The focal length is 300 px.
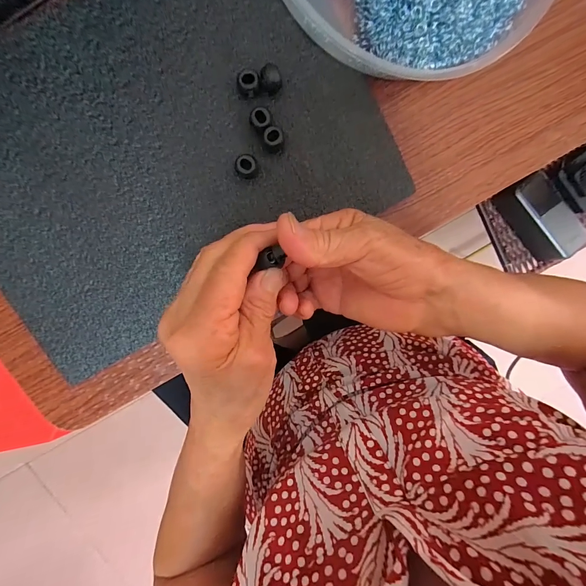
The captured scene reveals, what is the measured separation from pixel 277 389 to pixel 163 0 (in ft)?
1.169

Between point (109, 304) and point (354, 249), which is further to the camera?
point (109, 304)

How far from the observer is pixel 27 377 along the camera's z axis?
0.266 m

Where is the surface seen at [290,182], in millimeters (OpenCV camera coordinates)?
(-2, -90, 246)

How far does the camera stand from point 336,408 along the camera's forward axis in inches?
10.93

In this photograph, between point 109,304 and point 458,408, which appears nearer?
point 458,408

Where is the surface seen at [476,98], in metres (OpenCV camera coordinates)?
(0.155, -0.164, 0.255)

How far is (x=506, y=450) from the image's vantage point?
7.35 inches

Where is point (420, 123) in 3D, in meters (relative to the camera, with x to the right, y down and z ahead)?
(0.108, -0.144, 0.257)

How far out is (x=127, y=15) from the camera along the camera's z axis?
0.735 feet

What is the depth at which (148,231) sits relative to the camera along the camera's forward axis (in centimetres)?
24.5

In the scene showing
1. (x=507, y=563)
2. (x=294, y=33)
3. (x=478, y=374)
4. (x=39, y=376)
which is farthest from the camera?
(x=478, y=374)

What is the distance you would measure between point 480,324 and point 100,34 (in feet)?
1.127

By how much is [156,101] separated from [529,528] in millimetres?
352

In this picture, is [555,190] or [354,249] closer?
[354,249]

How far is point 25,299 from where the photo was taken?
0.247 metres

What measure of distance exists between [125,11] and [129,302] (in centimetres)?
21.8

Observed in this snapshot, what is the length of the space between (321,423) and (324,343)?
0.326ft

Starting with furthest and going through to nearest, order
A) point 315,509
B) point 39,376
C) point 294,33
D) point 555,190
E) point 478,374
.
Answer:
point 555,190
point 478,374
point 39,376
point 294,33
point 315,509

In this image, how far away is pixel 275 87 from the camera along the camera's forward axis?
228 mm

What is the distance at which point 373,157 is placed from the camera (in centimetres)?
24.6

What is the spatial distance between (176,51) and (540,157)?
316mm

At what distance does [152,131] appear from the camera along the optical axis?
23.6cm
